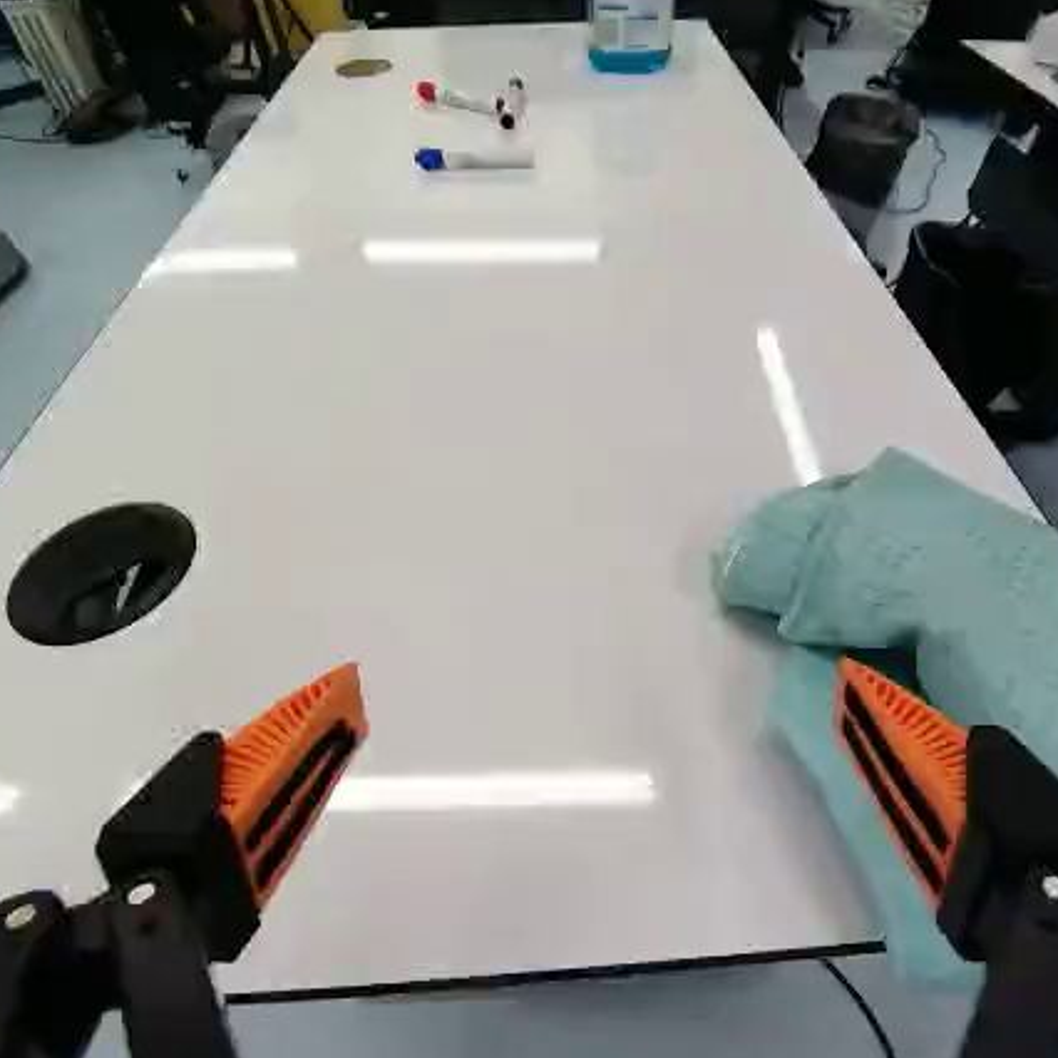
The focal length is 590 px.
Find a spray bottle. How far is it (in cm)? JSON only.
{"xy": [632, 6], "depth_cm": 71.5}
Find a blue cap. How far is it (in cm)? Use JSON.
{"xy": [430, 157], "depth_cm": 59.6}
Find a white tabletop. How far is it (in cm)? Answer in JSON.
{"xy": [468, 425], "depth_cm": 36.9}
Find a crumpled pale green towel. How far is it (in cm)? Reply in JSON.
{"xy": [994, 642], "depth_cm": 22.0}
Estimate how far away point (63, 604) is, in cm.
29.2
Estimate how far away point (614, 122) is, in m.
0.68
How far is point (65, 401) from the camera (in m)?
0.39
